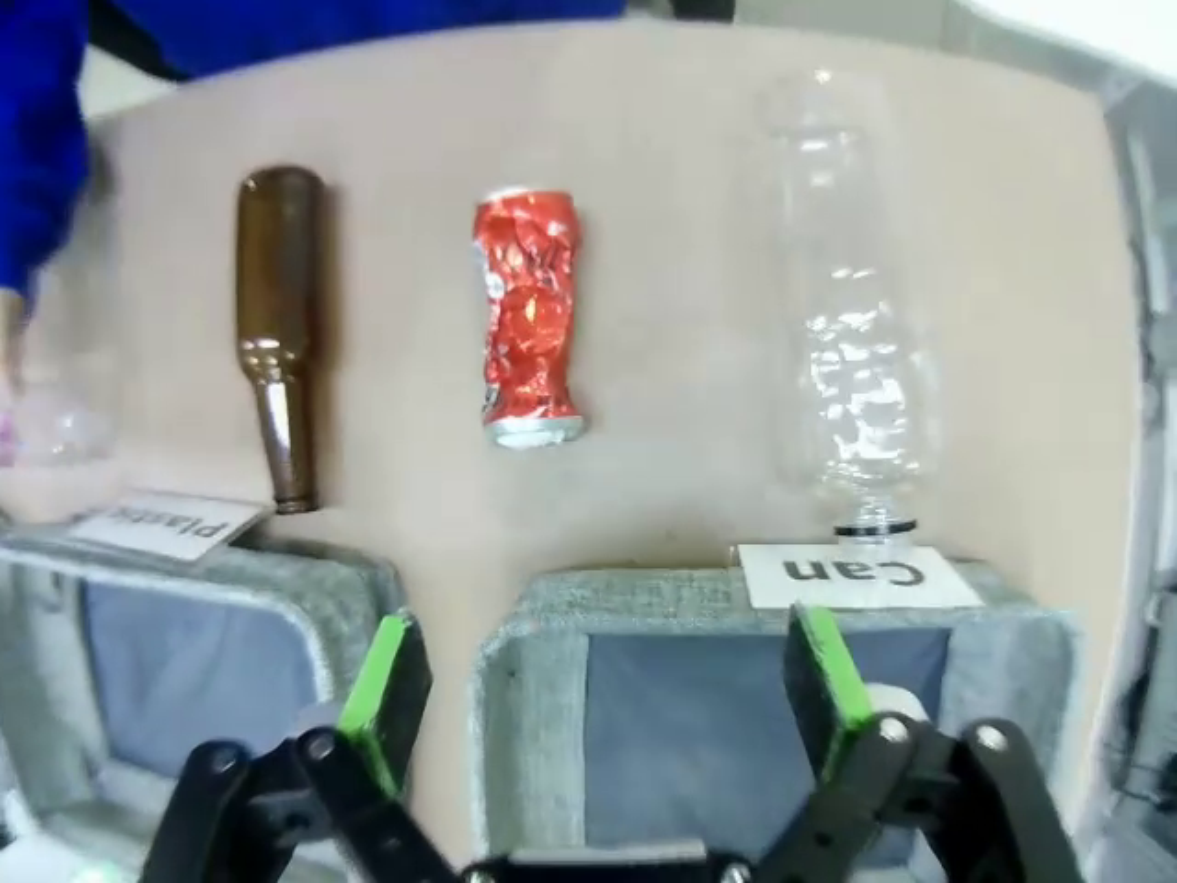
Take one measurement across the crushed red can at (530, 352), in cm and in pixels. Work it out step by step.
Real size ≈ 12.6 cm
Opposite edges: (526, 189), (533, 445)
Size in pixels = √((533 - 526)² + (445 - 189)²) = 256 px
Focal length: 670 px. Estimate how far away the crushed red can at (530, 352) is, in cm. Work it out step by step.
Distance from the camera = focal length × real size / size in pixels = 670 × 12.6 / 256 = 33.0 cm
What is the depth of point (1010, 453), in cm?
33.0
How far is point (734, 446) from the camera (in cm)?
34.8
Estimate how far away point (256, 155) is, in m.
0.378
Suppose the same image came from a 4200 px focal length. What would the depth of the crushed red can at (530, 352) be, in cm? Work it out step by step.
Distance from the camera = focal length × real size / size in pixels = 4200 × 12.6 / 256 = 206.7 cm
